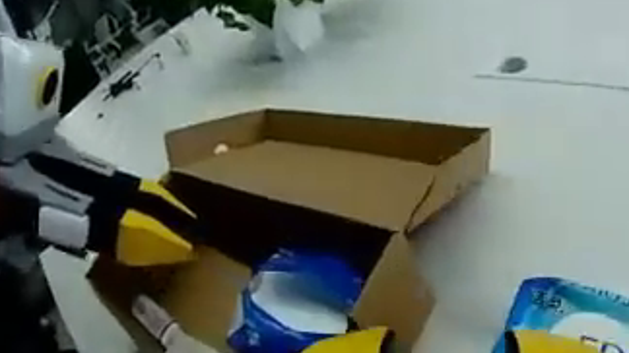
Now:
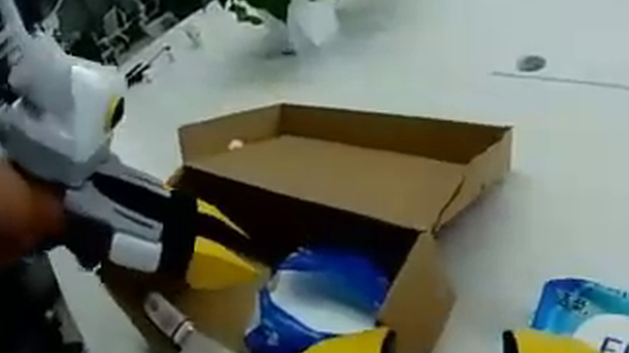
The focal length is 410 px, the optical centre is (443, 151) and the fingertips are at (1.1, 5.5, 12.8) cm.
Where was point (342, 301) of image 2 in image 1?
[317, 300]
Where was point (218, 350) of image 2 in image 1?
[203, 350]
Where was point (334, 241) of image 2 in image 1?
[313, 242]
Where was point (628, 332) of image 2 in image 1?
[603, 331]
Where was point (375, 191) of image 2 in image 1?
[351, 192]
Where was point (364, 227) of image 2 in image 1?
[340, 229]
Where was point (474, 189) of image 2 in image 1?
[449, 190]
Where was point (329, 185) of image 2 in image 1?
[308, 187]
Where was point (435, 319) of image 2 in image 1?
[415, 319]
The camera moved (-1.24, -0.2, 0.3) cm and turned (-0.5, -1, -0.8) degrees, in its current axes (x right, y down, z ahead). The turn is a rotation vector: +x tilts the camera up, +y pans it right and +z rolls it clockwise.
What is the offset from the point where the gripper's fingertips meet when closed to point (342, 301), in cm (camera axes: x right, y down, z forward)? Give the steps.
In image 1: (317, 300)
Lens distortion: too large to triangulate
Depth by eye ~ 26.1 cm
Right of the camera ~ -6.9 cm
Down from the camera ~ 10.2 cm
Offset = (right, down, depth) - fingertips = (-6.9, 10.2, 26.1) - (1.1, 5.5, 12.8) = (-8.0, 4.7, 13.3) cm
If I closed now, would that point be between the fingertips? no
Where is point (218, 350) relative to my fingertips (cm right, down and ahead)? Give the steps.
In image 1: (203, 350)
Lens distortion: too large to triangulate
Depth by eye ~ 22.4 cm
Right of the camera ~ -15.3 cm
Down from the camera ~ 13.5 cm
Offset = (right, down, depth) - fingertips = (-15.3, 13.5, 22.4) - (1.1, 5.5, 12.8) = (-16.4, 8.0, 9.6) cm
If I closed now, would that point be between the fingertips? no
